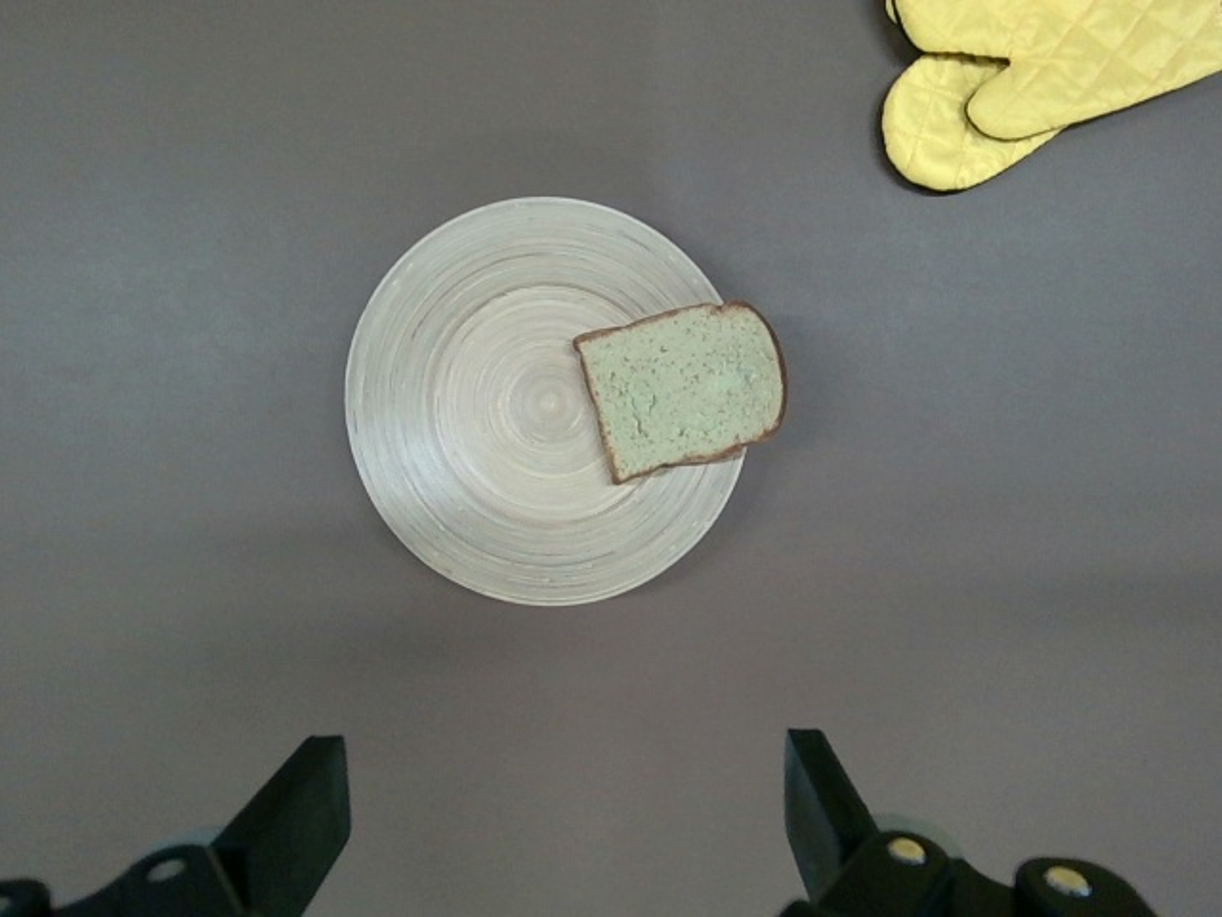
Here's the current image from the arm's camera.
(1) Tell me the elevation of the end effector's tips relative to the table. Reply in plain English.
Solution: The drop is 42.9 centimetres.
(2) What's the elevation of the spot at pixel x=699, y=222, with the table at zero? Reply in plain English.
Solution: Its height is 0.0 centimetres.
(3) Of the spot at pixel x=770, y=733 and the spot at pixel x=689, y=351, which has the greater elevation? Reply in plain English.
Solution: It's the spot at pixel x=689, y=351.
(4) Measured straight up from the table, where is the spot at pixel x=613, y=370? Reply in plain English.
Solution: Its height is 3.1 centimetres.
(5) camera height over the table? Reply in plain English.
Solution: The camera is at 58.5 centimetres.
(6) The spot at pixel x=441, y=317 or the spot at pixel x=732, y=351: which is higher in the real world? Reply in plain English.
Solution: It's the spot at pixel x=732, y=351.
